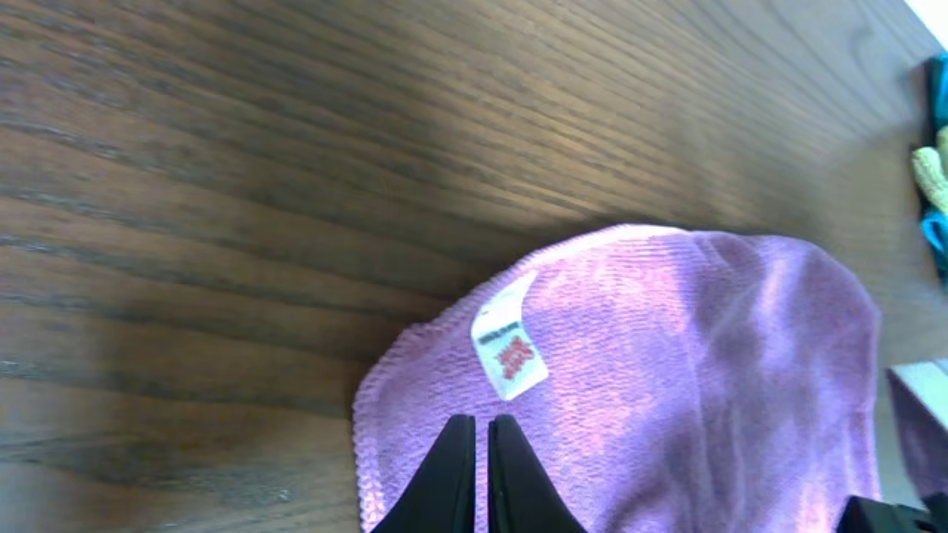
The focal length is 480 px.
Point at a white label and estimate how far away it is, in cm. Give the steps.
Position in the image: (511, 361)
Endpoints: (502, 290), (514, 397)
Size in pixels = √((514 - 502)² + (397 - 290)²) = 108 px
Actual size ≈ 3.2 cm
Distance from the camera = focal length · actual size / size in pixels = 480 · 3.2 / 108 = 14.2 cm
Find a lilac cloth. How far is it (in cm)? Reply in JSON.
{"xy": [696, 416], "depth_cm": 19.2}
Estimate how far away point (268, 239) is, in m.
0.117
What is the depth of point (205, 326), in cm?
10.8
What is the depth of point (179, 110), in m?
0.108
